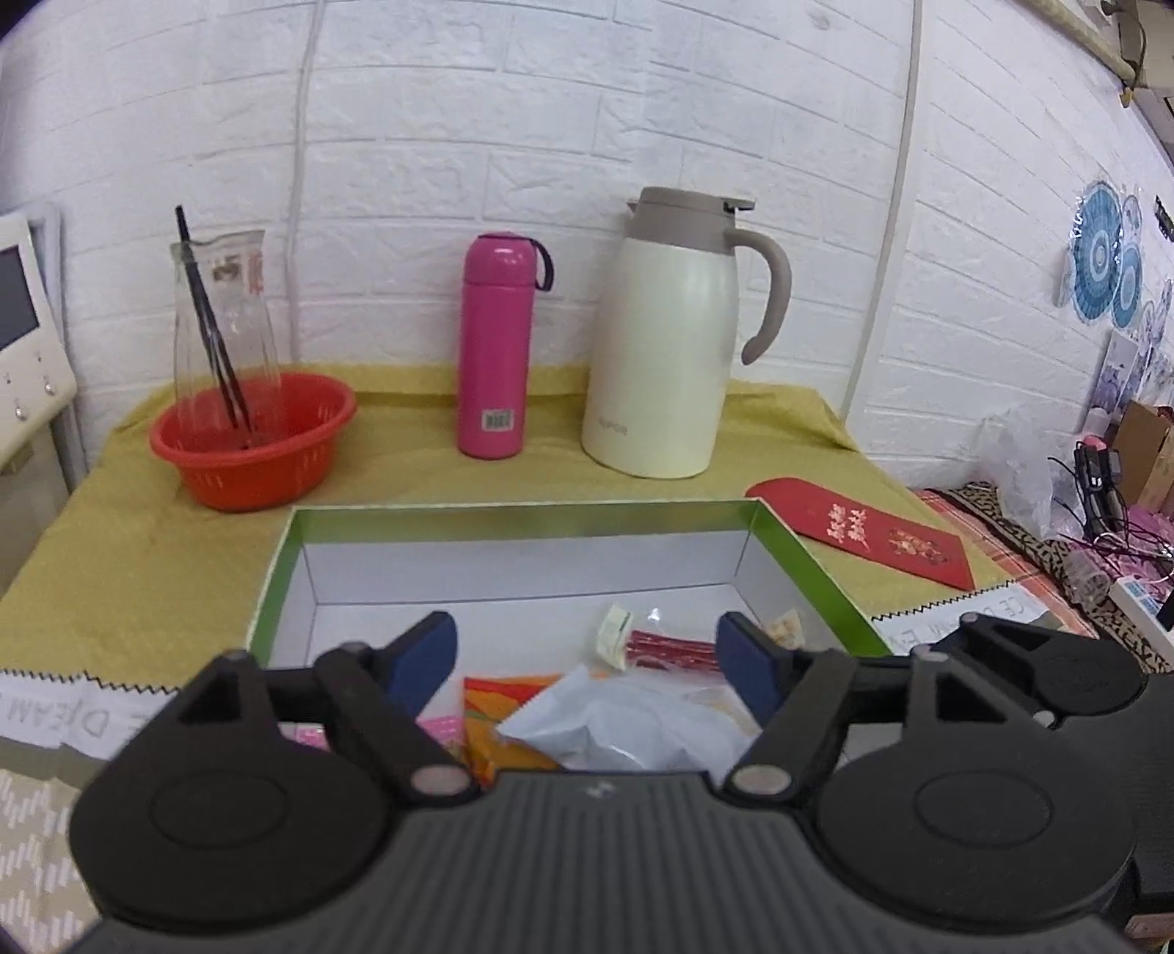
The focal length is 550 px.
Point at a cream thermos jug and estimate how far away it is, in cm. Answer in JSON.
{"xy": [668, 338], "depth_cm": 45.0}
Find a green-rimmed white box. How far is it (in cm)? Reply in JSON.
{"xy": [789, 547], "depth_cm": 30.8}
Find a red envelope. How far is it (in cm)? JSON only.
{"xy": [866, 531], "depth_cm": 46.1}
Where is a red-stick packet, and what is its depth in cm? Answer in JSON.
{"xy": [672, 649], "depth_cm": 29.4}
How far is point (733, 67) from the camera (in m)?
0.432
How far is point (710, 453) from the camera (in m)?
0.538
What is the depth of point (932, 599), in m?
0.379
